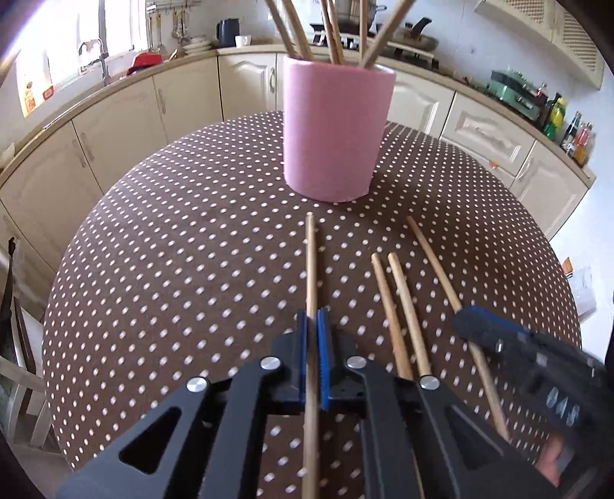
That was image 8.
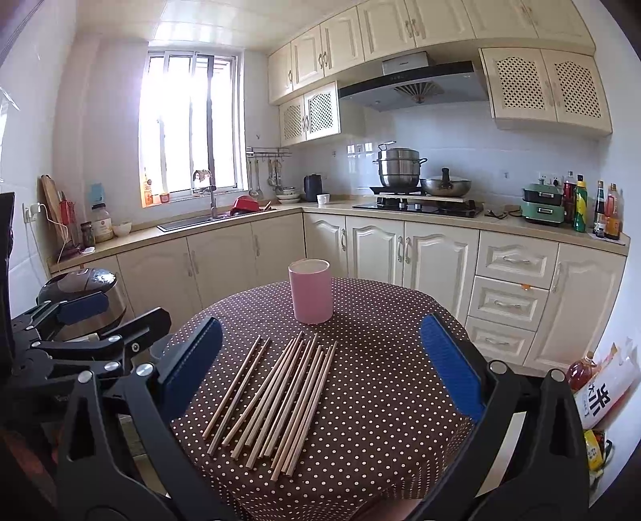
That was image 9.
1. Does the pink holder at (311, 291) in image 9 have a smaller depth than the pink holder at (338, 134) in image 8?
No.
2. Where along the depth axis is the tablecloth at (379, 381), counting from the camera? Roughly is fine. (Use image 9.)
31 cm.
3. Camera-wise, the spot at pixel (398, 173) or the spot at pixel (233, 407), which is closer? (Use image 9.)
The spot at pixel (233, 407).
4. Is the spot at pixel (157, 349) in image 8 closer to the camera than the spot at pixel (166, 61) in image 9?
Yes.
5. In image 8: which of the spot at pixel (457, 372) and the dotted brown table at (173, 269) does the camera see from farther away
The dotted brown table at (173, 269).
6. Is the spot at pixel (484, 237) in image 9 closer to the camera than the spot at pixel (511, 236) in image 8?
No.
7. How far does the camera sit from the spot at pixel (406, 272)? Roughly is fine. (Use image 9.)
132 cm.
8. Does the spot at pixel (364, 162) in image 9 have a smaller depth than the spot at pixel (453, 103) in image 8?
No.
